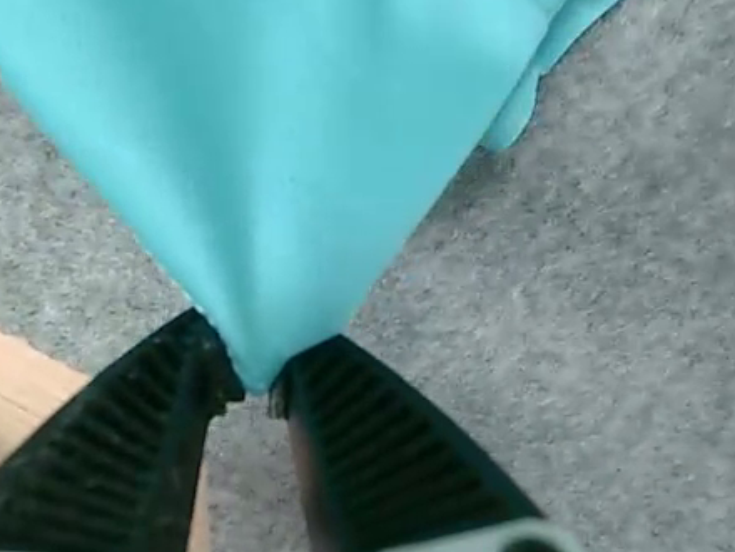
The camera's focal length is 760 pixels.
Is the camera more than 300 mm away from point <573, 310>?
Answer:
No.
What distance is point <562, 104> from the camera at (millimetres)?
Answer:
The camera is separated from point <562, 104> by 171 mm.
need distance point <570, 502> to point <406, 288>
[millimetres]
Answer:
Between point <570, 502> and point <406, 288>, the distance is 85 mm.
Compared with point <349, 542>, is point <406, 288> farther from the camera?
Answer:
Yes.
Let me know whether point <570, 502> is farther from the camera than 430 mm.
Answer:
No.
What depth would a depth sensor at the camera report for point <672, 410> (millimetres)?
Answer:
Measured from the camera, point <672, 410> is 213 mm away.
Could you estimate how far point <680, 387> is from the camera (millimetres)?
Answer:
The distance between the camera and point <680, 387> comes out to 209 mm.
What is the Euclidean distance between point <562, 104> and point <680, 387> (millimetres)?
Answer:
A straight line from point <562, 104> to point <680, 387> would be 86 mm long.
